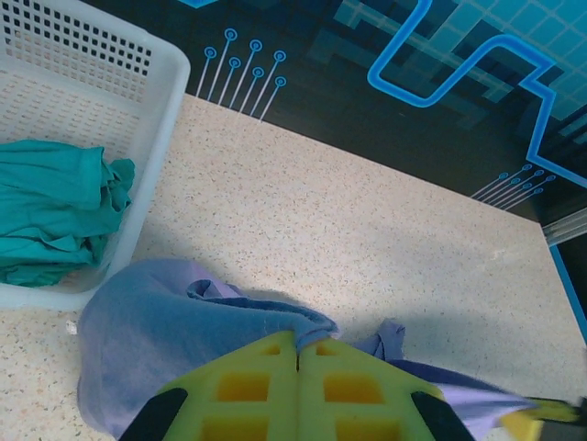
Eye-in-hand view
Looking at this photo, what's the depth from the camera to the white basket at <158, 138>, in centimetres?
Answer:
roughly 38.1 centimeters
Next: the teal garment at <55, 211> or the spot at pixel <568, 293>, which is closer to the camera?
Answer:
the teal garment at <55, 211>
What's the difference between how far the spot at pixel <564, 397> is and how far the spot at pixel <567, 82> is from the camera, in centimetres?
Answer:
roughly 8.9 centimeters
